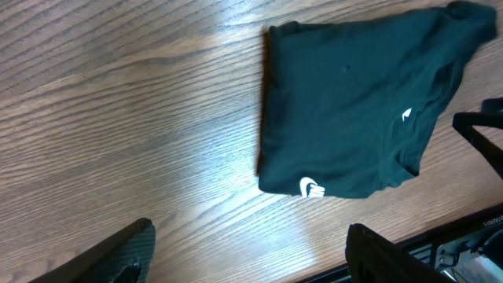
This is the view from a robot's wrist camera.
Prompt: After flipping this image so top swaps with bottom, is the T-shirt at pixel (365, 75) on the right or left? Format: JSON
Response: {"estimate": "right"}

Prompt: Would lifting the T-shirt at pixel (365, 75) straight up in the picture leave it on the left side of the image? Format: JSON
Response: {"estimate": "no"}

